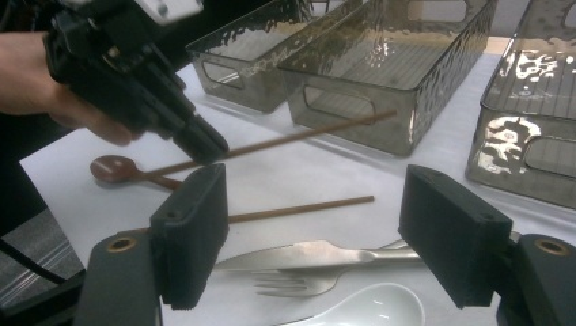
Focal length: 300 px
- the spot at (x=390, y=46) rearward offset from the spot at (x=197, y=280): 38.4 cm
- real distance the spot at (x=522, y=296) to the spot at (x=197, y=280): 7.3 cm
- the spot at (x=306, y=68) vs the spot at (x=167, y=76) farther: the spot at (x=306, y=68)
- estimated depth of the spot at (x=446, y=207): 7.9 cm
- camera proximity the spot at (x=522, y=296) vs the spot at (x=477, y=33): the spot at (x=522, y=296)
